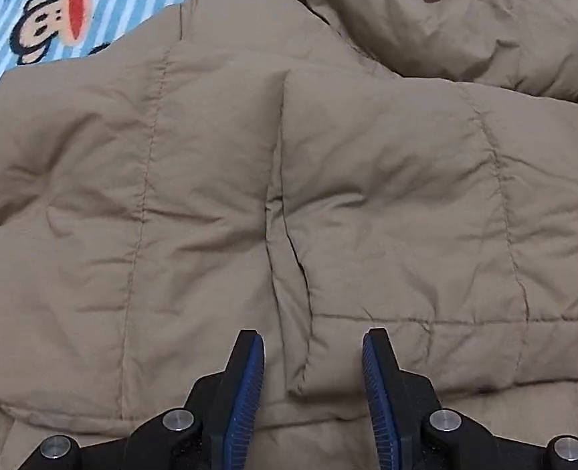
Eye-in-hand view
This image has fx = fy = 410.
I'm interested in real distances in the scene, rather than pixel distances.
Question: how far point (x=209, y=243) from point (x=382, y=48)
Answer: around 14.0 cm

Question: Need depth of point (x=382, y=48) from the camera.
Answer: around 20.3 cm

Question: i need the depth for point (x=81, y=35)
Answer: around 23.3 cm

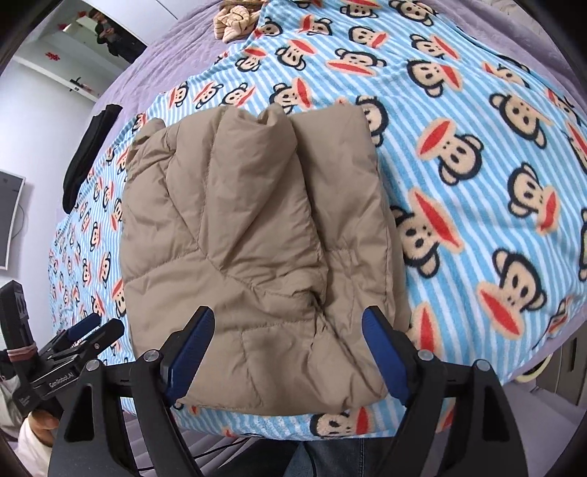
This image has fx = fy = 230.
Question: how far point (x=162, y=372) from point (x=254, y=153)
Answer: around 13.7 cm

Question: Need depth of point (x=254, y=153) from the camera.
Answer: around 14.2 cm

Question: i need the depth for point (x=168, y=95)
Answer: around 42.2 cm

